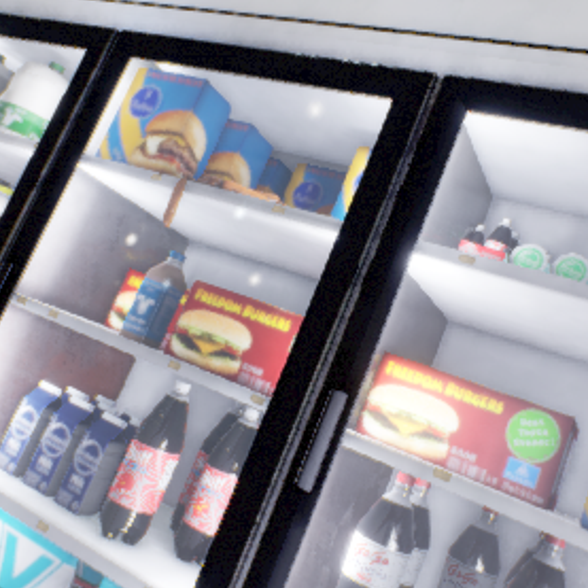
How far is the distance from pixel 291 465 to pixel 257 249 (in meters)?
0.93

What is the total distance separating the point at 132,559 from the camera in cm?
160

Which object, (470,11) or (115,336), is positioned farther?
(115,336)

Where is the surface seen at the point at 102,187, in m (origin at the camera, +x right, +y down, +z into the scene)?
(-0.58, -0.33, 2.12)

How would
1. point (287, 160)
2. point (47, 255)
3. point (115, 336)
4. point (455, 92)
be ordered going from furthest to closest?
point (287, 160) → point (47, 255) → point (115, 336) → point (455, 92)

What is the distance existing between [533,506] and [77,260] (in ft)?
4.84

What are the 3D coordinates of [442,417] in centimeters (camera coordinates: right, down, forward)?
(34, 27, 152)

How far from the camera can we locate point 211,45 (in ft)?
5.99

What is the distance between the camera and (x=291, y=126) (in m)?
2.19

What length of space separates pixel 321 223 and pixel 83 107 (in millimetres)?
857

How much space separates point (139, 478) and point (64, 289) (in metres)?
0.71

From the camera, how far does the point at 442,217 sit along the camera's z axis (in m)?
1.73

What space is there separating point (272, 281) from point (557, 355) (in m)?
0.95

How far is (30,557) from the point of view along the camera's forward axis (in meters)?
1.86

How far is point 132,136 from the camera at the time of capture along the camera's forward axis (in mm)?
1922

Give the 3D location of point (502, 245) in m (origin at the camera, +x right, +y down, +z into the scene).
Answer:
(0.51, -0.12, 1.63)

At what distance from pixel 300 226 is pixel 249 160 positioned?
57 cm

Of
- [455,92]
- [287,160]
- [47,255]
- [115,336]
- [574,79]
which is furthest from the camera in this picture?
[287,160]

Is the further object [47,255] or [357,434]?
[47,255]

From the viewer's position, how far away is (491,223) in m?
2.04

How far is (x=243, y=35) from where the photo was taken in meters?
1.78

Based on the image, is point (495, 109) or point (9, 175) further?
point (9, 175)

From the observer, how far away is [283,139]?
7.65 ft
